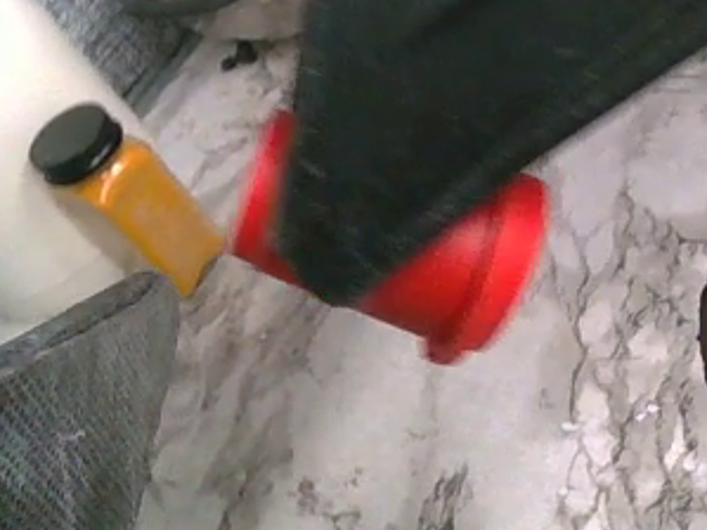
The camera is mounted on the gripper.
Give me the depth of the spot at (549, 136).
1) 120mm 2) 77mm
1
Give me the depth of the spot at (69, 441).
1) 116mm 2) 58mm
1
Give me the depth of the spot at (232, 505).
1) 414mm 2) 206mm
1
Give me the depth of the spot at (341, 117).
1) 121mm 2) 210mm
1
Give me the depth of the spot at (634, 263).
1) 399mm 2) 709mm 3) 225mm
1
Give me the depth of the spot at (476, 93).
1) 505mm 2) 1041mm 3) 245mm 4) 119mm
4
